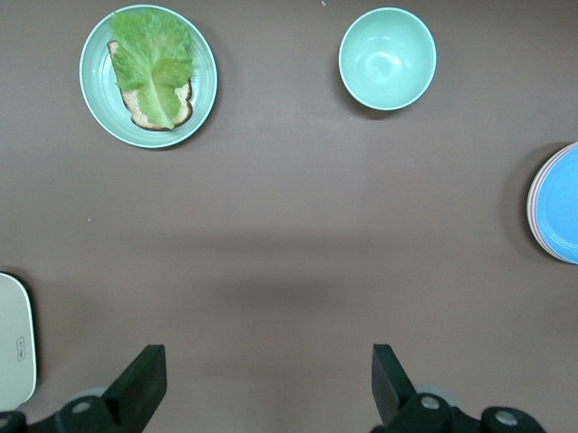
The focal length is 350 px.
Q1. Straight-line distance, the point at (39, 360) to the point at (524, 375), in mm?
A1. 840 mm

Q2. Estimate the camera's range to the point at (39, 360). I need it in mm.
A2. 596 mm

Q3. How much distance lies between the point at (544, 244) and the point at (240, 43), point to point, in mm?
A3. 563 mm

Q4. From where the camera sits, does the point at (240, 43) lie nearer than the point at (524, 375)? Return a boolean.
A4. true

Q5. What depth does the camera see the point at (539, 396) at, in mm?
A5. 611 mm

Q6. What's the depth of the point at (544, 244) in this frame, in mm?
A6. 545 mm

